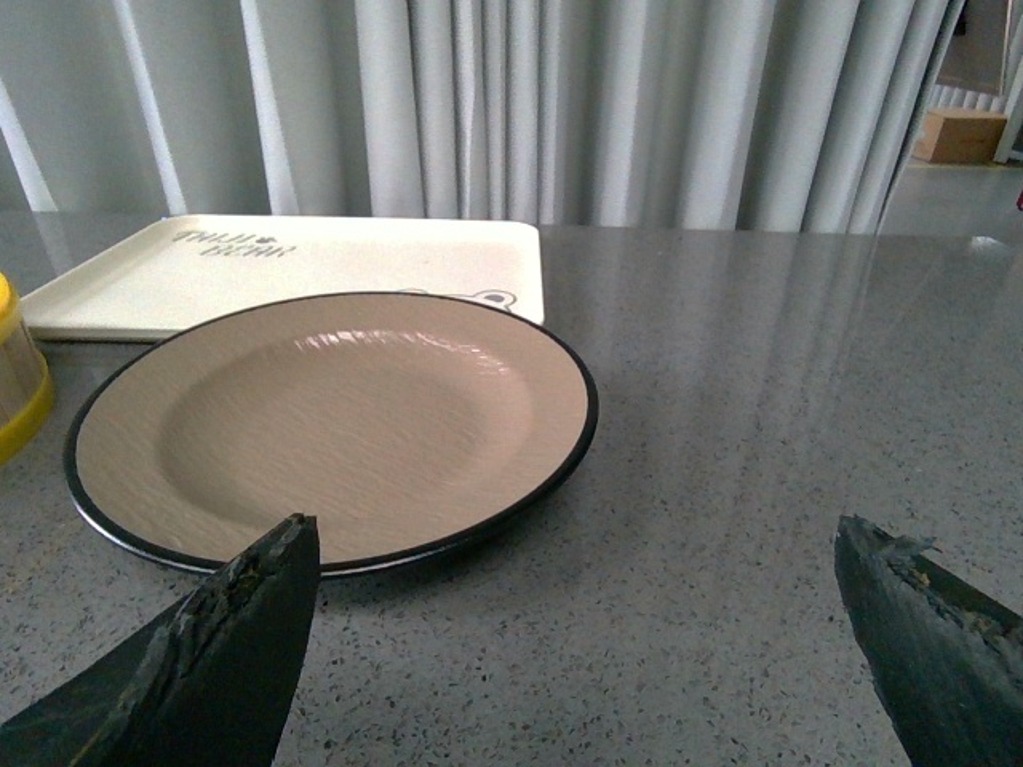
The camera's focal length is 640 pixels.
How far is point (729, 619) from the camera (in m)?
0.244
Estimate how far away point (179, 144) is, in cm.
66.7
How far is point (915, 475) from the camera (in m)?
0.325
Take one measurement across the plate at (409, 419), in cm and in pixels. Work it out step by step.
Actual size ≈ 21.2 cm
Edge pixels: (66, 470), (597, 400)
Apparent size = √((597 - 66)² + (470 - 400)²) = 536 px
